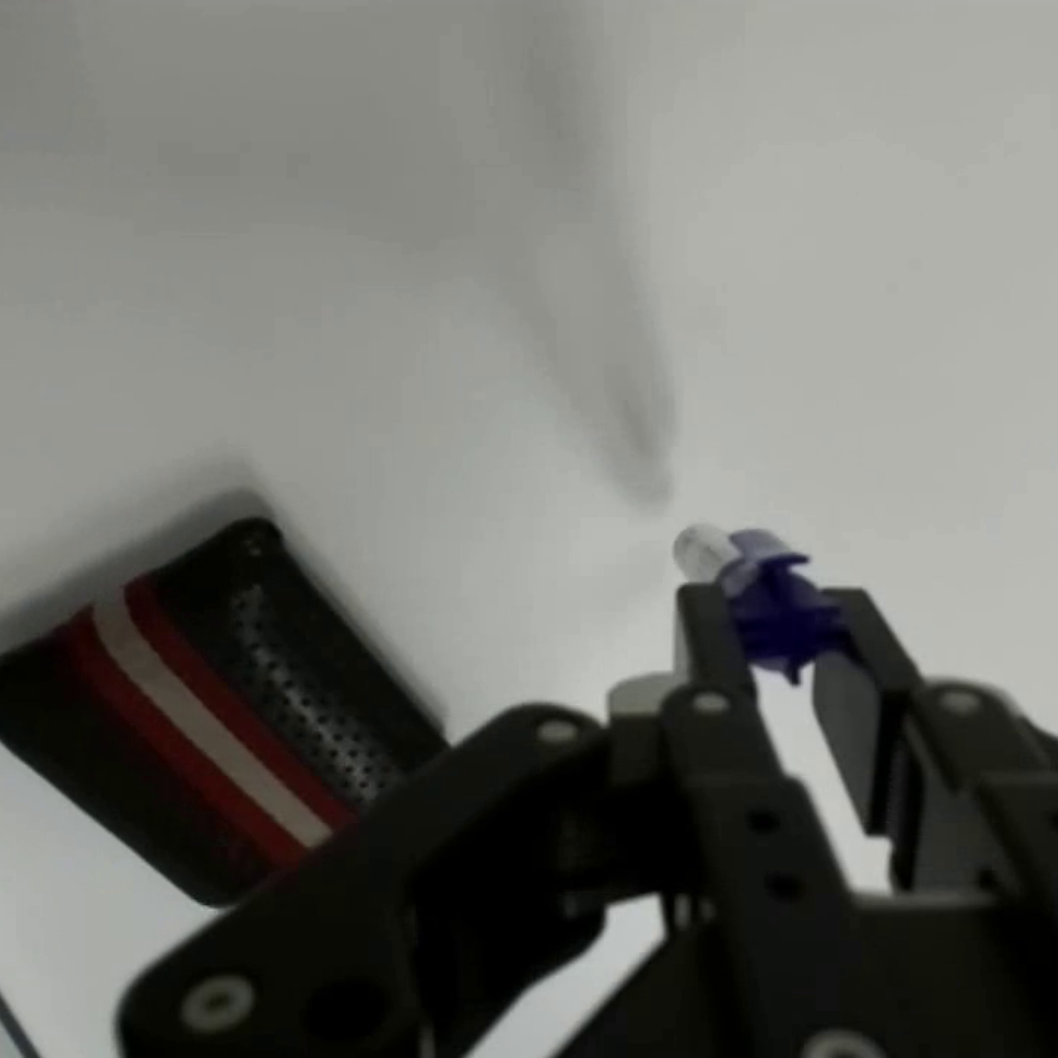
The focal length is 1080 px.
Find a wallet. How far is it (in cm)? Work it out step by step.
Position in the image: (204, 707)
Endpoints: (83, 809), (336, 610)
Size in the image = sqrt((336 - 83)^2 + (809 - 610)^2) = 322 px
True size ≈ 8.9 cm
Distance = focal length * true size / size in the image = 1080 * 8.9 / 322 = 29.9 cm
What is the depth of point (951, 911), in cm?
9.6
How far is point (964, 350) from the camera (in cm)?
29.6
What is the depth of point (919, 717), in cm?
12.7
